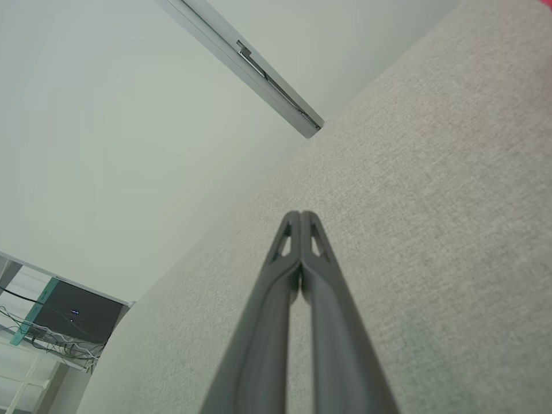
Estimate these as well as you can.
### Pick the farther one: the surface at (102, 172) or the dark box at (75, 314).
The dark box at (75, 314)

